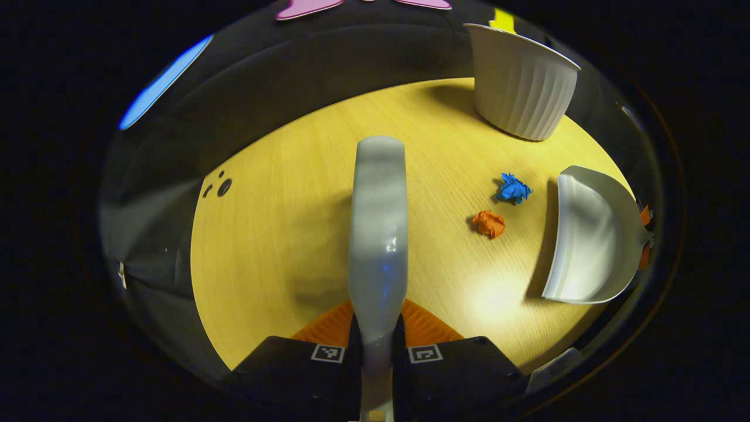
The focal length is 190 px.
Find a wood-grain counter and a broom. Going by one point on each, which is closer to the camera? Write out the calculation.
Wood-grain counter: at (275, 246), depth ~ 20.7 cm
Broom: at (378, 234), depth ~ 9.8 cm
Compare the depths: 9.8 < 20.7
Answer: broom
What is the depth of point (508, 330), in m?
0.12
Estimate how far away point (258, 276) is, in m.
0.20
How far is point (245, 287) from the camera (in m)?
0.19
